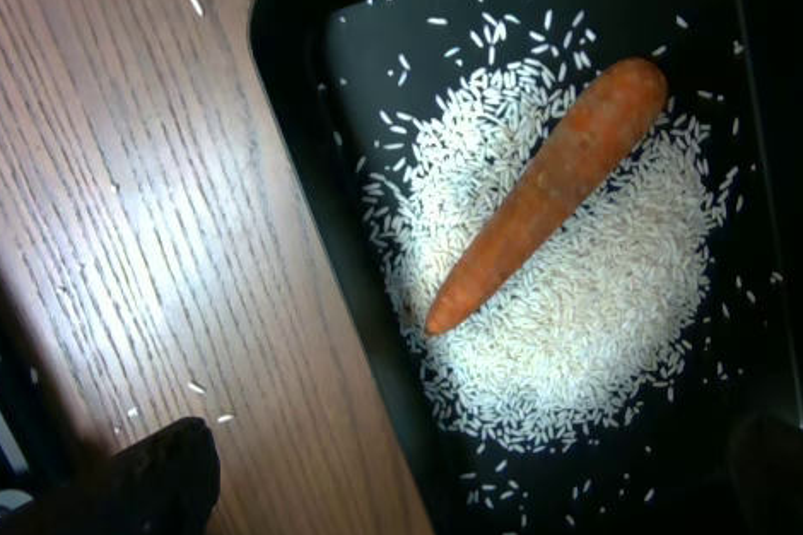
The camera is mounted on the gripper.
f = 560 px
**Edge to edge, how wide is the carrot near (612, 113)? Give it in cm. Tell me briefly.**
The carrot near (612, 113) is roughly 2.2 cm across.

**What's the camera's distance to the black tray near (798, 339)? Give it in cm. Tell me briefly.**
The black tray near (798, 339) sits 25.2 cm from the camera.

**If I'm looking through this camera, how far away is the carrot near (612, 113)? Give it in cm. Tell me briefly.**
Relative to the camera, the carrot near (612, 113) sits at a depth of 19.3 cm.

